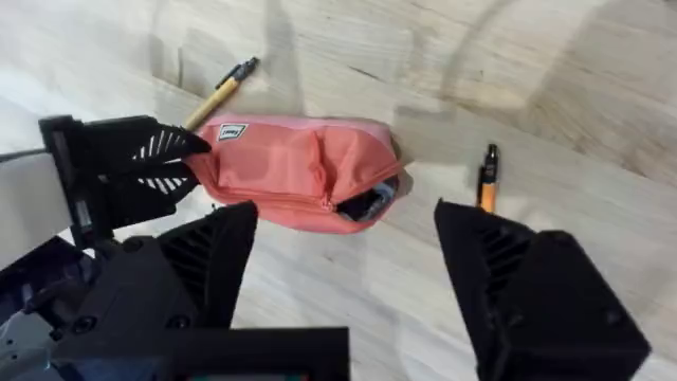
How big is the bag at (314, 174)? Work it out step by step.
Real size ≈ 18.8 cm
Edges: (192, 169), (397, 178)
Size in pixels = √((397 - 192)² + (178 - 169)²) = 205 px
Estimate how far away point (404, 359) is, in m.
0.450
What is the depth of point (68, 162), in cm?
29.3
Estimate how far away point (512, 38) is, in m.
0.293
